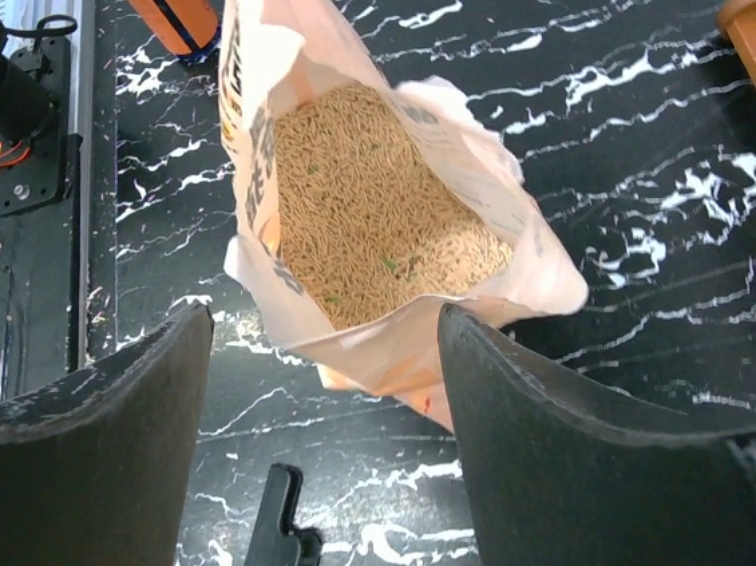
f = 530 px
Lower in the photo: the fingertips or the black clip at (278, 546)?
In the photo, the black clip at (278, 546) appears lower than the fingertips.
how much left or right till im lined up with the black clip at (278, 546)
Roughly 3.1 cm to the left.
